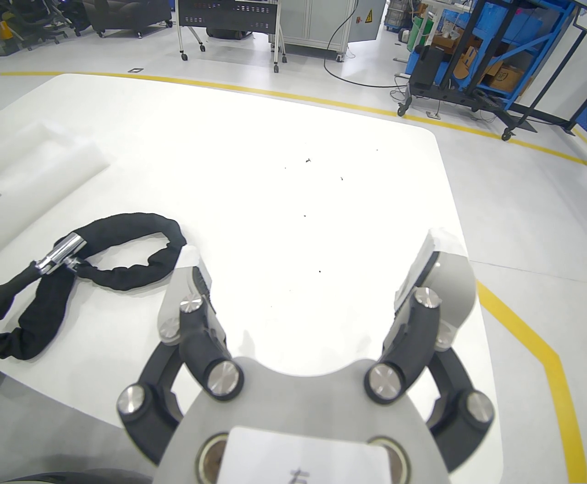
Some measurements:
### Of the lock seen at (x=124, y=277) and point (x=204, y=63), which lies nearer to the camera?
the lock seen at (x=124, y=277)

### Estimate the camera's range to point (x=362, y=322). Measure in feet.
about 0.8 feet

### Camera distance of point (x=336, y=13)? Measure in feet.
about 7.8 feet

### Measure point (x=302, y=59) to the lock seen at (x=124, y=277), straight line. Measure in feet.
about 10.8 feet

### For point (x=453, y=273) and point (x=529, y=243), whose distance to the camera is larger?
point (x=529, y=243)

